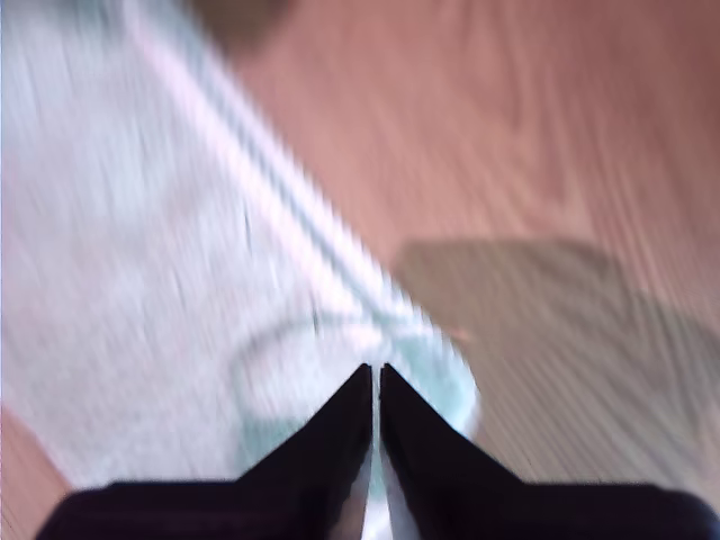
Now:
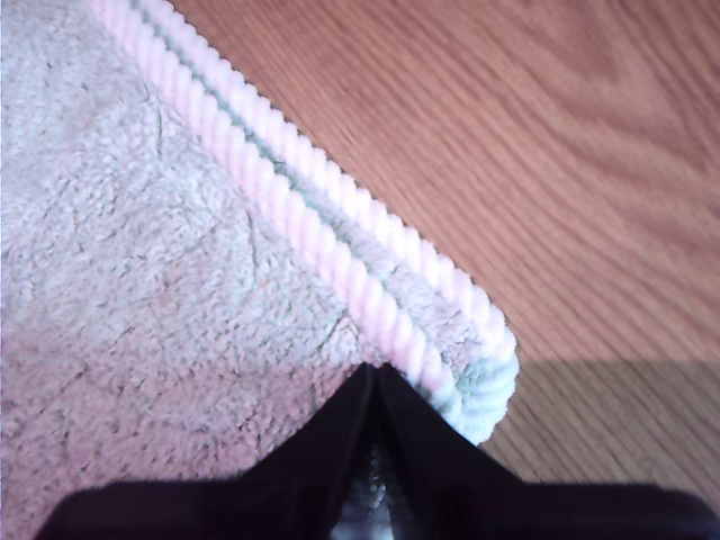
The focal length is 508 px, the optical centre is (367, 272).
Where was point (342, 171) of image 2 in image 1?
[372, 253]
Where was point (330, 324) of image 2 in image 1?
hidden
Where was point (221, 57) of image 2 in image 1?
[282, 148]
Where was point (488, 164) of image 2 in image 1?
[472, 259]
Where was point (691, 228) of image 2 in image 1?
[587, 315]
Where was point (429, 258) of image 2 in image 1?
[428, 326]
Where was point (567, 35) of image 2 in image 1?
[537, 168]
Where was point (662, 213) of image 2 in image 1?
[572, 304]
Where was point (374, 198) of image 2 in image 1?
[393, 276]
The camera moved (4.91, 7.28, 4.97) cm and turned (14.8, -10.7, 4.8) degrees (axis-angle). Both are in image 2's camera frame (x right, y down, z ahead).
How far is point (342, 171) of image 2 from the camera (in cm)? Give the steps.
Same point in image 1: (372, 253)
Lens distortion: small
Without the rotation = (372, 253) rotated by (-14.8, 10.7, -4.8) degrees = (474, 383)
Disparity in y = 383 - 171 = 212 px
Pixels from centre = 383 - 272 = 111 px
Depth = (focal length · move down - pixels from centre · move ahead) / disparity = (508 · 7.28 - 111 · 4.97) / 212 = (3698.24 - 551.67) / 212 = 3146.57 / 212 = 14.8 cm
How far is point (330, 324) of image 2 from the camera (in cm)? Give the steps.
Same point in image 1: hidden, so can't triangulate
Estimated depth ≈ 12.9 cm
